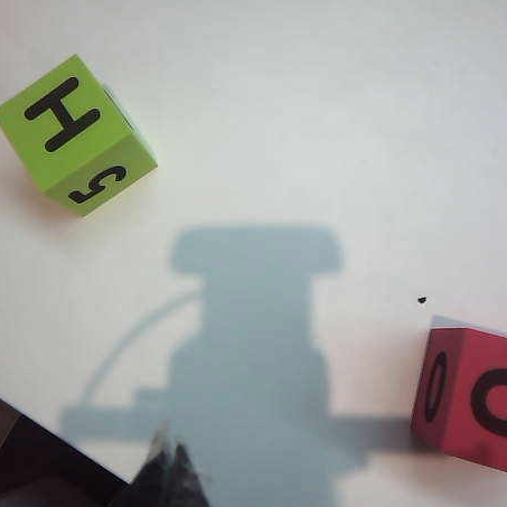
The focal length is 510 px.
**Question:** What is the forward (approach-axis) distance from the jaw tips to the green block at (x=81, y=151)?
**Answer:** It's 16.5 cm.

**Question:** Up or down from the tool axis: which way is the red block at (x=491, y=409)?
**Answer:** To aim directly at the red block at (x=491, y=409), the end effector must shift, in its own frame, down.

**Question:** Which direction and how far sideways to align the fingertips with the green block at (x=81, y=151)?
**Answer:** Roughly 5.8 cm to the left for the green block at (x=81, y=151).

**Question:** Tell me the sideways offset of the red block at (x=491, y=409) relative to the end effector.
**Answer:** My estimate is 11.4 cm to the right.

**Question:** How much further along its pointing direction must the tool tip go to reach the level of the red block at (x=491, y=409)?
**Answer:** Still 7.9 cm.

